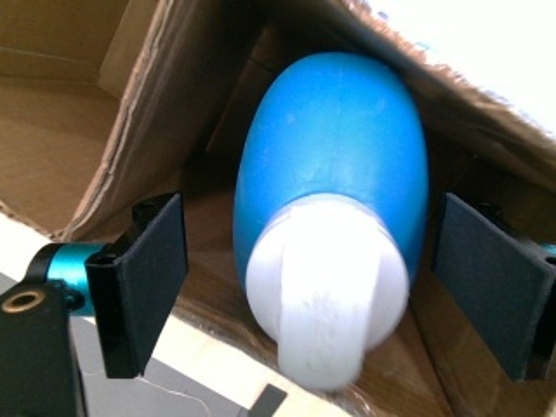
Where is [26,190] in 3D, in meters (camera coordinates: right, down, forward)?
(-0.082, -0.006, 0.123)

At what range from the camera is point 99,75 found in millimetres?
256

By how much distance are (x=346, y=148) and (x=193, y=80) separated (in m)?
0.08

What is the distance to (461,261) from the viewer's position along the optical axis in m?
0.09

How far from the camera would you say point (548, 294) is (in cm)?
6.7

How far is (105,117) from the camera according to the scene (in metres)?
0.22

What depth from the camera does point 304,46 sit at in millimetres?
234

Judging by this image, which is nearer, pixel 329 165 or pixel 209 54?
pixel 329 165

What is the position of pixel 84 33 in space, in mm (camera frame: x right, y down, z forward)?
(-116, -104, 224)

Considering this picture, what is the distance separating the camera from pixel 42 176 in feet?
0.44

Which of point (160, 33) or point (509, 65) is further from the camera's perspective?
point (509, 65)

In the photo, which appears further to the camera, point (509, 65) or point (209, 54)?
point (509, 65)

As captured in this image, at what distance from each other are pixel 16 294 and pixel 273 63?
0.21 m

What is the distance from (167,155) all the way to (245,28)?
0.08 m

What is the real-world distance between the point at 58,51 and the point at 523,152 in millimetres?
231

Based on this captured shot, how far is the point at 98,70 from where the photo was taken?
0.833ft

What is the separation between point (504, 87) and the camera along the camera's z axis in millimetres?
233

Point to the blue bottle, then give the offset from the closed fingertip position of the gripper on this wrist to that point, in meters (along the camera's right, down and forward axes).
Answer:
[330, 165], offset (0.003, -0.017, -0.025)
